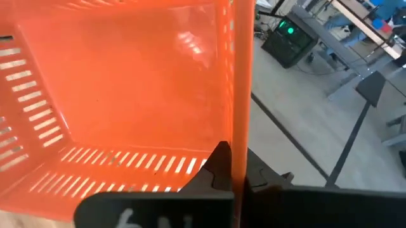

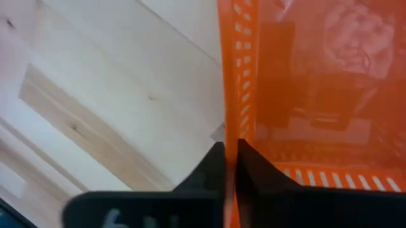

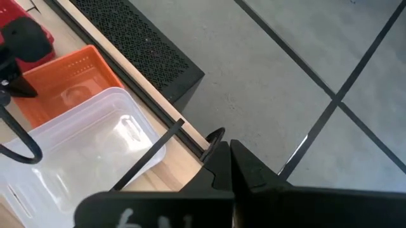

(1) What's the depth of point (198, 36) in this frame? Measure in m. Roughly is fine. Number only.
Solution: 1.6
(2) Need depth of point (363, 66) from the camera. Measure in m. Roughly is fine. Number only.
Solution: 2.0
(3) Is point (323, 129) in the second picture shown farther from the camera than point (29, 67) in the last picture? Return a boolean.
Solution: False
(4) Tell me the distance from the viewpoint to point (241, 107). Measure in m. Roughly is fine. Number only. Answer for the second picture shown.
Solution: 0.1
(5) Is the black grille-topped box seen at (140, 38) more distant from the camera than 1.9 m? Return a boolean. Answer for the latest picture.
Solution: False
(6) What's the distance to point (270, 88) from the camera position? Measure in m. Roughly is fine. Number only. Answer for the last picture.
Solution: 1.6
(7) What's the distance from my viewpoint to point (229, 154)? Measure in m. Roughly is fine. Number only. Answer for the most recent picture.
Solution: 0.1
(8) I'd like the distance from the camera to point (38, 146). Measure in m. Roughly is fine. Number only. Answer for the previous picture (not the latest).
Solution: 0.2
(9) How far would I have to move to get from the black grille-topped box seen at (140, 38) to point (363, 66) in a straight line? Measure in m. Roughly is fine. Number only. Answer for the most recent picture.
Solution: 2.2
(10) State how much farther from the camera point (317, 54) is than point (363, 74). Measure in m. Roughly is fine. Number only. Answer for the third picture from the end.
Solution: 0.8
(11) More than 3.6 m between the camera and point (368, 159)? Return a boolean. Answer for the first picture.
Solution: False
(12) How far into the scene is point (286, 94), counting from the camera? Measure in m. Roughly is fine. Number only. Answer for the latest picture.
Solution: 1.7
